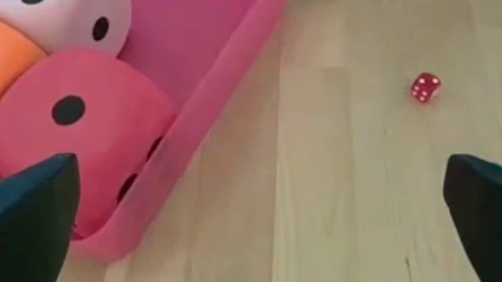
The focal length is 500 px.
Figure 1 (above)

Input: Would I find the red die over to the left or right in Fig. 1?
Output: left
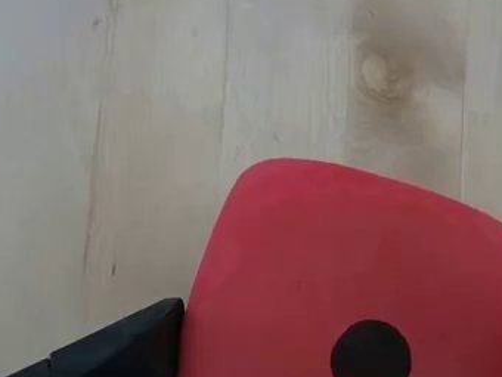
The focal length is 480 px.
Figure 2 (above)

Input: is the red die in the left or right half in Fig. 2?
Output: right
